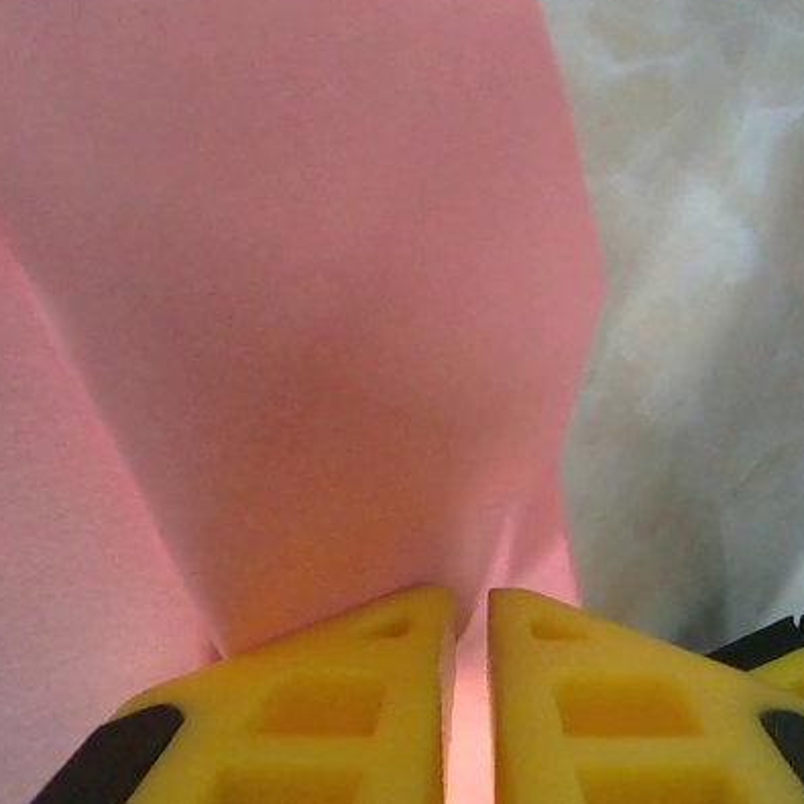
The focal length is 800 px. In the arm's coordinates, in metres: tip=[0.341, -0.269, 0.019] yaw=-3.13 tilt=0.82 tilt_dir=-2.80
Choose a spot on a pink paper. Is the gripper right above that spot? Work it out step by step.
Pink paper: pixel (235, 247)
Going straight down, the gripper lands at: (439, 609)
Offset right in the image ≈ -0.024 m
Offset up in the image ≈ 0.046 m
Image right, in the arm's axes = (cos(yaw), sin(yaw)) = (cos(-3.13), sin(-3.13)) = (-1.000, -0.012)
Image up, in the arm's axes = (-sin(yaw), cos(yaw)) = (0.012, -1.000)
Move = offset right * image right + offset up * image up = -0.024 * (-1.000, -0.012) + 0.046 * (0.012, -1.000) = (0.025, -0.046) m
New position = tip + move = (0.341, -0.269) + (0.025, -0.046) = (0.366, -0.315) m
Distance to move = sqrt(0.025^2 + (-0.046)^2) = 0.052 m
Lined up (within 0.02 m)? 0.052 >= 0.02, so no
